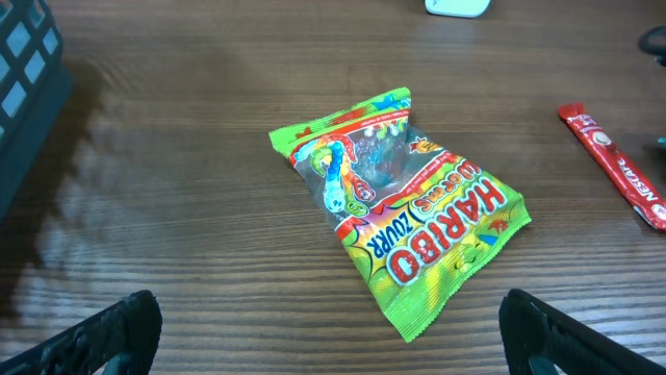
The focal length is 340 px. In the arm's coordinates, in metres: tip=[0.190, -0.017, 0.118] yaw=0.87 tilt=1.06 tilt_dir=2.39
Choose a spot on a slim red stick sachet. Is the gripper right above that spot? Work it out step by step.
Slim red stick sachet: at (635, 186)
Spot straight below the gripper: (310, 367)
Error right in the image ≈ 0.291 m
Error up in the image ≈ 0.150 m
Image right, in the arm's axes = (cos(yaw), sin(yaw)) = (cos(0.87), sin(0.87)) = (0.645, 0.764)
Image up, in the arm's axes = (-sin(yaw), cos(yaw)) = (-0.764, 0.645)
Move = error right · image right + error up · image up = 0.291 · (0.645, 0.764) + 0.150 · (-0.764, 0.645) = (0.073, 0.319) m
Goal = tip + move = (0.190, -0.017) + (0.073, 0.319) = (0.263, 0.302) m
Distance to move = √(0.073² + 0.319²) = 0.327 m
Lined up (within 0.02 m)? 0.327 ≥ 0.02, so no
